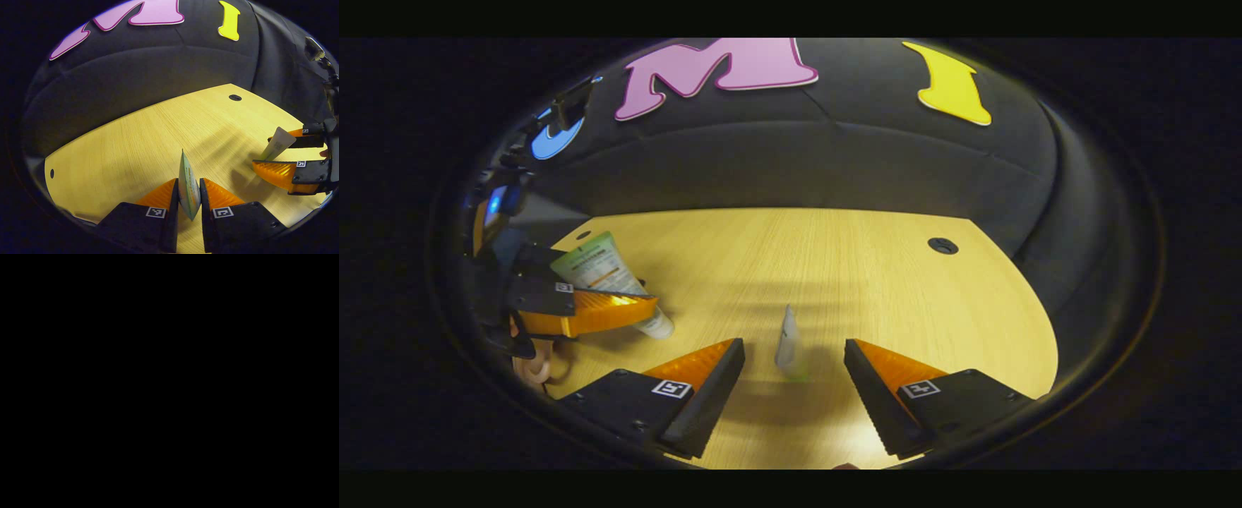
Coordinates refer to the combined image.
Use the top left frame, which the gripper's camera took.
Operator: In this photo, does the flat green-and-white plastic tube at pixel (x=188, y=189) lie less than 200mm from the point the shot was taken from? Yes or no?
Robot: yes
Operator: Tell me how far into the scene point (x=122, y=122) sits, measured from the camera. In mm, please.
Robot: about 358mm
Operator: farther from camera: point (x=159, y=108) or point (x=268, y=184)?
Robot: point (x=159, y=108)
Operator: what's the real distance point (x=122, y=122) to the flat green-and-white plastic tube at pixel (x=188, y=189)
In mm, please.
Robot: about 326mm
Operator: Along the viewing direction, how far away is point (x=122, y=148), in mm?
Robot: about 274mm
